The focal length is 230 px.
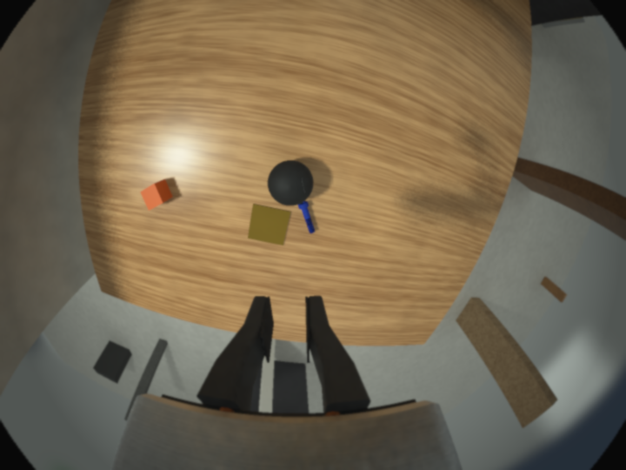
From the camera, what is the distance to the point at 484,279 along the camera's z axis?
1.605 meters

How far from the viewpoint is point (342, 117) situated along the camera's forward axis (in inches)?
11.29

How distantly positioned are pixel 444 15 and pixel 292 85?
0.310 m

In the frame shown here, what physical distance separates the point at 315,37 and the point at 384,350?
2.205m

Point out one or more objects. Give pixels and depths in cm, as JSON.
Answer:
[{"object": "tile", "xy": [269, 224], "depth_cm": 34.4}, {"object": "ball", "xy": [290, 183], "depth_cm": 26.2}, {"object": "cube", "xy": [156, 194], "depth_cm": 27.7}, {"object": "bolt", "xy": [307, 216], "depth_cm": 33.2}]

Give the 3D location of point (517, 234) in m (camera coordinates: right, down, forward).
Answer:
(1.837, -0.004, 1.438)

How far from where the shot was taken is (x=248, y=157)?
301mm

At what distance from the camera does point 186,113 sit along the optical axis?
0.262 metres

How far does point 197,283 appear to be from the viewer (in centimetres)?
38.5

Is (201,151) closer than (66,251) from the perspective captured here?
Yes

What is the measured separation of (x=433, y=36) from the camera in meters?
0.226

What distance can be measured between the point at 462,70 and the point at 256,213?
427mm

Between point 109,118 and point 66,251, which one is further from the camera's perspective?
point 66,251

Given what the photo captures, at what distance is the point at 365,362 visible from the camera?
1905 mm

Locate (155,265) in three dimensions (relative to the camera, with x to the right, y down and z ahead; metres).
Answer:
(-0.307, 0.060, 0.363)

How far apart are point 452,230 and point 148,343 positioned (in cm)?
256.5

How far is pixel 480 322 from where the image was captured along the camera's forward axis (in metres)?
1.480

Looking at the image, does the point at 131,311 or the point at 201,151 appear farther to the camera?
the point at 131,311
